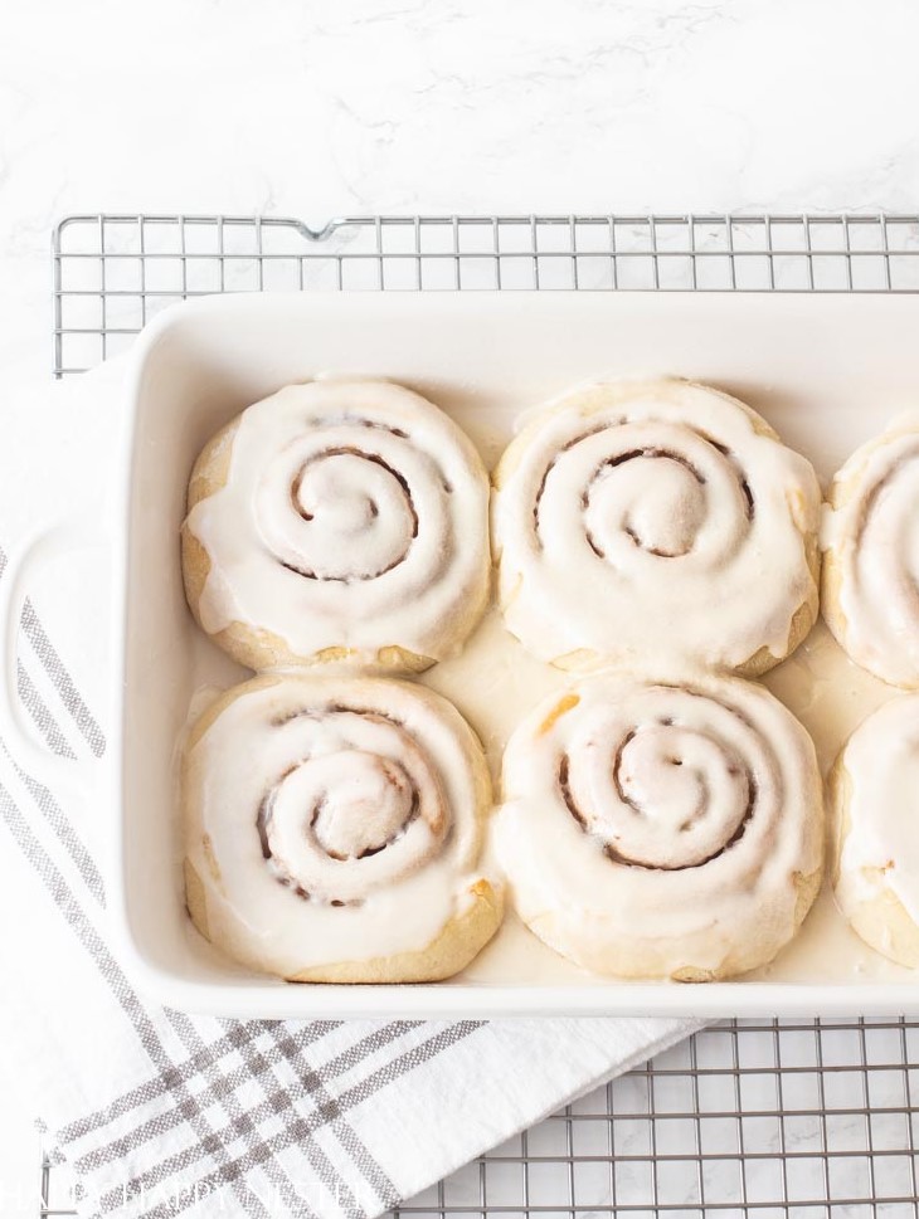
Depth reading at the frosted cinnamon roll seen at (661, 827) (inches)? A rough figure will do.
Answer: The depth is 25 in.
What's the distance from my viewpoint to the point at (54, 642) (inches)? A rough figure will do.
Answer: 28 in or so.
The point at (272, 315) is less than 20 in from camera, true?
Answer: No.
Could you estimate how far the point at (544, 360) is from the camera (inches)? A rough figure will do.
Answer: Estimated at 27 in.
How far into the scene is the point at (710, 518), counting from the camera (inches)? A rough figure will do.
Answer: Its depth is about 26 in.
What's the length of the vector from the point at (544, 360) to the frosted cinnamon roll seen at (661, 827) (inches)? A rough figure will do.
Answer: Close to 6 in.
